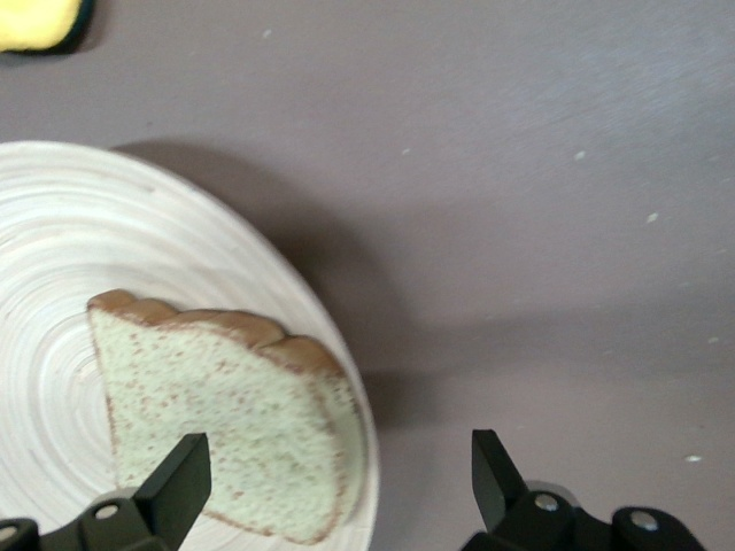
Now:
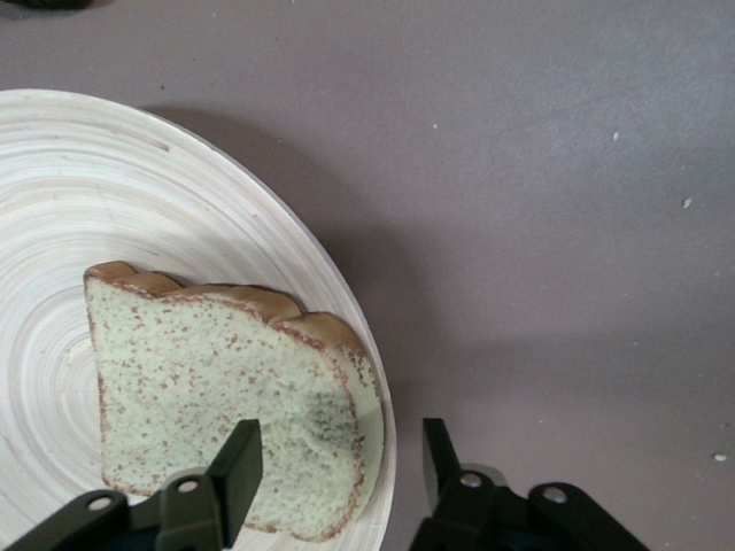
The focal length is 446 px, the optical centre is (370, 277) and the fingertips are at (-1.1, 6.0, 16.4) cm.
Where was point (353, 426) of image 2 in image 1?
[333, 442]
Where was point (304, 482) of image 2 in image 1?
[294, 491]
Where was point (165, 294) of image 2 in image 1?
[160, 322]
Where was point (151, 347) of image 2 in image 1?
[150, 369]
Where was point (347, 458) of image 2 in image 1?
[329, 471]
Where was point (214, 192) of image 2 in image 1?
[198, 227]
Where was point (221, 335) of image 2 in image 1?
[211, 360]
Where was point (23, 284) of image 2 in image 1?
[35, 311]
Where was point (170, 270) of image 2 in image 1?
[165, 296]
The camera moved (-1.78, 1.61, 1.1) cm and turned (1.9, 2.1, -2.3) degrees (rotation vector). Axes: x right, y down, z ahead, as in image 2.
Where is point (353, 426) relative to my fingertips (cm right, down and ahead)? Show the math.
Same point in image 1: (333, 442)
Lens distortion: small
Corrected for the turn = (333, 442) rotated by (-1.9, -2.1, 2.3) degrees = (309, 458)
Disparity in x = 309 - 353 = -44 px
Pixels from centre = 309 - 370 = -61 px
Depth = (focal length * move right - pixels from centre * move ahead) / disparity = (446 * (-1.78) - (-61) * 1.1) / (-44) = (-793.88 - (-67.1)) / (-44) = -726.78 / (-44) = 16.5 cm
Right of the camera = (x - centre x) * depth / focal length = (353 - 370) * 16.5 / 446 = -0.6 cm
Down from the camera = (y - centre y) * depth / focal length = (426 - 277) * 16.5 / 446 = 5.5 cm
Offset = (right, down, depth) - fingertips = (-0.6, 5.5, 16.5) - (-1.1, 6.0, 16.4) = (0.5, -0.5, 0.1) cm
Is that point where the fingertips would close? yes
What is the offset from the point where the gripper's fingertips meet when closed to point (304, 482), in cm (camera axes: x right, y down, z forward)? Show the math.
Same point in image 1: (294, 491)
Lens distortion: small
Corrected for the turn = (294, 491) rotated by (-1.9, -2.1, 2.3) degrees = (267, 508)
Disparity in x = 267 - 304 = -37 px
Pixels from centre = 267 - 370 = -103 px
Depth = (focal length * move right - pixels from centre * move ahead) / disparity = (446 * (-1.78) - (-103) * 1.1) / (-37) = (-793.88 - (-113.3)) / (-37) = -680.58 / (-37) = 18.4 cm
Right of the camera = (x - centre x) * depth / focal length = (304 - 370) * 18.4 / 446 = -2.7 cm
Down from the camera = (y - centre y) * depth / focal length = (482 - 277) * 18.4 / 446 = 8.5 cm
Offset = (right, down, depth) - fingertips = (-2.7, 8.5, 18.4) - (-1.1, 6.0, 16.4) = (-1.6, 2.5, 2.0) cm
Is that point where the fingertips would close? no
